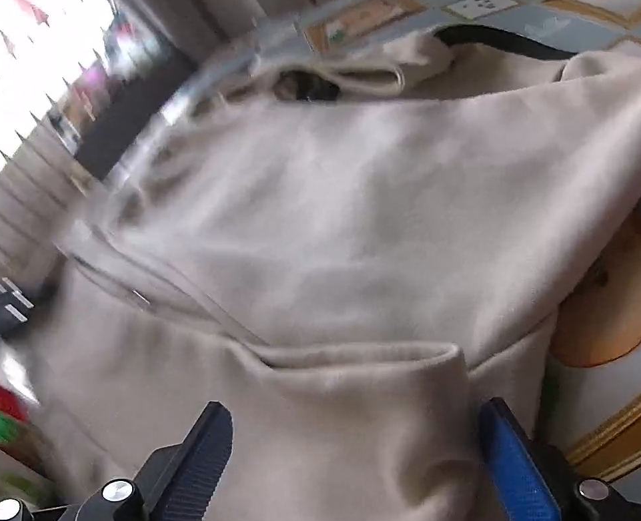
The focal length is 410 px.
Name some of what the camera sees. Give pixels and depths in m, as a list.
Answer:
- jacket [345,214]: 0.197 m

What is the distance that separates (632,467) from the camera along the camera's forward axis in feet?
0.272

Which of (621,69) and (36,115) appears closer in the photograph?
(621,69)

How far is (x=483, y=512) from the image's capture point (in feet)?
0.326

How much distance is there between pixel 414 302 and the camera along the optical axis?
144mm

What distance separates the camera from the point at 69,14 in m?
1.833

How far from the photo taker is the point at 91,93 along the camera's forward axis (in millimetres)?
1342

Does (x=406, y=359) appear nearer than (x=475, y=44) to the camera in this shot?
Yes

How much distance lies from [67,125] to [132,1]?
1.811 feet

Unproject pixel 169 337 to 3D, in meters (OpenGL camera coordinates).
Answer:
(-0.086, -0.042, -0.219)

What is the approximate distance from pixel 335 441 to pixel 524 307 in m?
0.078

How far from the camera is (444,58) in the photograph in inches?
9.49

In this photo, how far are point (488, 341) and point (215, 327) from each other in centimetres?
13.4

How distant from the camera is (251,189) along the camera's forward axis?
26.6 cm

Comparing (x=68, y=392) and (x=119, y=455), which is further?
(x=68, y=392)

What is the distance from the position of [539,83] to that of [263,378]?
0.202 m

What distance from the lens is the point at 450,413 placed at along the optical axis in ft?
0.361

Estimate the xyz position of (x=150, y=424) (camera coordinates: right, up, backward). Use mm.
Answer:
(-91, -83, -190)
